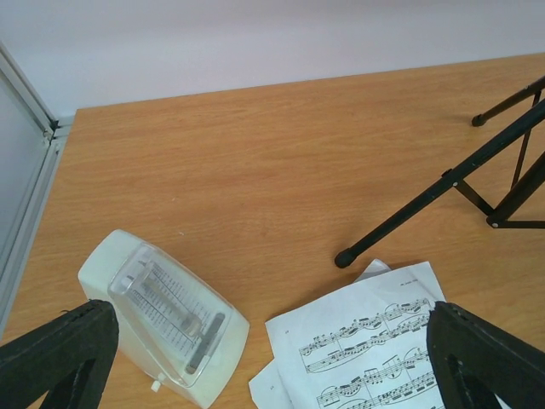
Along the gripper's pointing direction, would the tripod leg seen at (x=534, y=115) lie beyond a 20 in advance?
no
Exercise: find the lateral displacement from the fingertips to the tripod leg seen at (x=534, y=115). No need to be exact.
right by 21 cm
